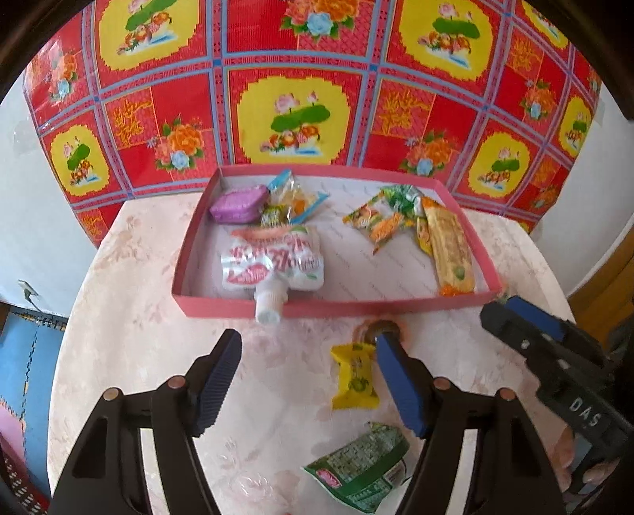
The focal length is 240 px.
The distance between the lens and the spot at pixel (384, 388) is 0.152m.
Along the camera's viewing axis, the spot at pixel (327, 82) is 0.181m out.
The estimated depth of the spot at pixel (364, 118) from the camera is 0.213m.
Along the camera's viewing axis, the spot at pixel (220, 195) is 0.256m out.
